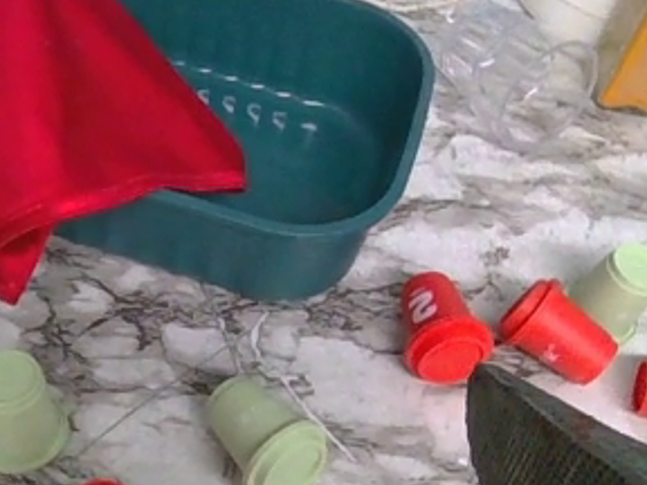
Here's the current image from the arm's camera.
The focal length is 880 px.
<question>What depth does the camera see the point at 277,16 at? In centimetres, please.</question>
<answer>That's 45.3 centimetres.</answer>
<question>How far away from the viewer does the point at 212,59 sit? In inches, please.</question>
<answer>Estimated at 18.7 inches.</answer>
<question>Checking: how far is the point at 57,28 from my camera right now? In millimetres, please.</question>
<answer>I'd say 331 millimetres.</answer>
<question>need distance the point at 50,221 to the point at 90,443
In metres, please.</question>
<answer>Around 0.096 metres.</answer>
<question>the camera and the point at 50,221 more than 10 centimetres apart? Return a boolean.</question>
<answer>true</answer>
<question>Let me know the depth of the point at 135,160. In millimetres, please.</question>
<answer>The point at 135,160 sits about 341 millimetres away.</answer>
